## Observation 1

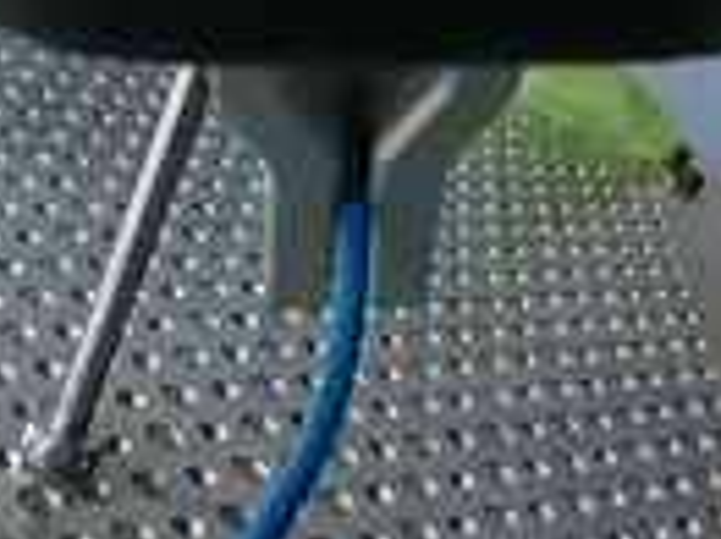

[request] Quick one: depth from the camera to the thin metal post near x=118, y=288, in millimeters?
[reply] Around 326 mm.
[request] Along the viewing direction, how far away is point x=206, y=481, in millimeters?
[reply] Around 361 mm.
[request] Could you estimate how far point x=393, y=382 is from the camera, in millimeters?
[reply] Around 431 mm.
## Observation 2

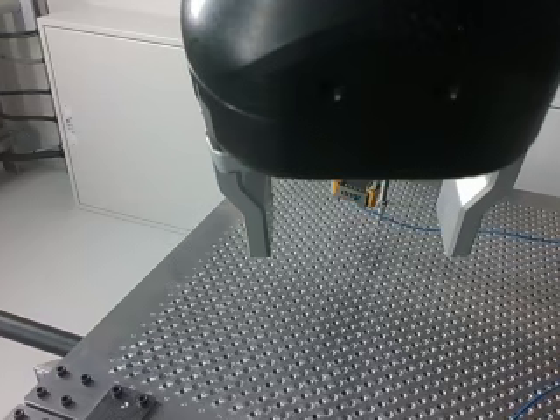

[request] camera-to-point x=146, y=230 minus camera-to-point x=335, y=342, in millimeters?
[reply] Around 1419 mm.
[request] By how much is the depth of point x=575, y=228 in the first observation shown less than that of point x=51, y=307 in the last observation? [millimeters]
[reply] 1095 mm.
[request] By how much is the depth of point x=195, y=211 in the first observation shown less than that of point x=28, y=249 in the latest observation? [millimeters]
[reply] 1452 mm.
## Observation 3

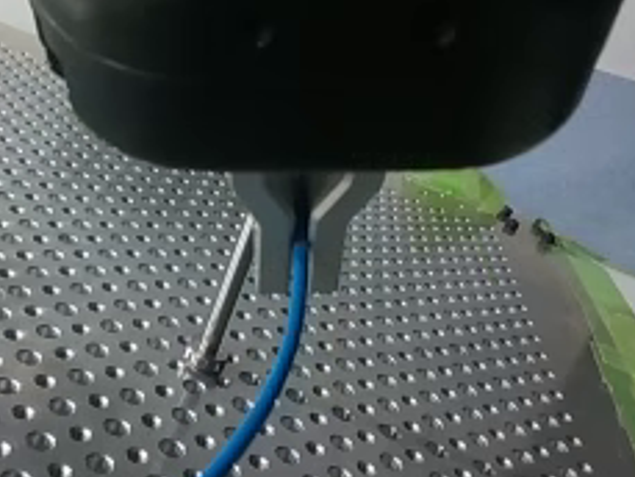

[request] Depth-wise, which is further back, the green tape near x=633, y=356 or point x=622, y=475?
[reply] The green tape near x=633, y=356.
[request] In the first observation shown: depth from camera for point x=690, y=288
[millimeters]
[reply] Around 579 mm.
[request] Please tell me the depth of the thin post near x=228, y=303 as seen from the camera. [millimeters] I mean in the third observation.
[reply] Around 324 mm.
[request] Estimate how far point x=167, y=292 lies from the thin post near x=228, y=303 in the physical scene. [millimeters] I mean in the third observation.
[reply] Around 61 mm.
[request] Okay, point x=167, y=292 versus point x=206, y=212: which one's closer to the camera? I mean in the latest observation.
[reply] Point x=167, y=292.
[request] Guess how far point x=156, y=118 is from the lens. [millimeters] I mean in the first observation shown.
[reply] Around 533 mm.
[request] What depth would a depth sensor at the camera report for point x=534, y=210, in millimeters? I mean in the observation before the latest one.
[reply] Around 912 mm.
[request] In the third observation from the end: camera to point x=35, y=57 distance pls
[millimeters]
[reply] Around 538 mm.
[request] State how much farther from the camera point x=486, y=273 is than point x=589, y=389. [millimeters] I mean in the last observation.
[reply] Around 108 mm.
